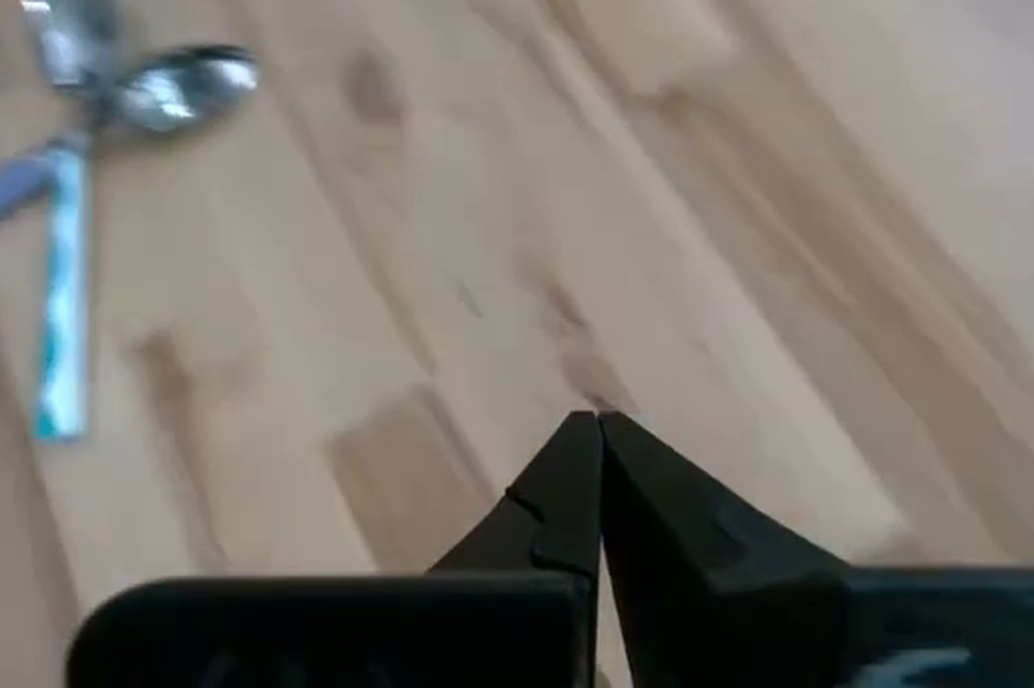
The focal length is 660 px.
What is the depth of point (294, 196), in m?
0.220
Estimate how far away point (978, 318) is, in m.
0.176
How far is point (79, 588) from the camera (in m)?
0.202
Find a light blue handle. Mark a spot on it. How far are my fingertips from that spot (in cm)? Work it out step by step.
Where the fingertips would meet: pixel (604, 439), depth ≈ 10.9 cm
Light blue handle: pixel (67, 349), depth ≈ 21.7 cm
Ahead = object depth − fingertip depth = 21.7 − 10.9 = 10.8 cm
Right of the fingertips ≈ -17.0 cm
Down from the fingertips ≈ -1.1 cm
Total distance = √(ahead² + right² + down²) = √(10.8² + (-17.0)² + (-1.1)²) = 20.2 cm
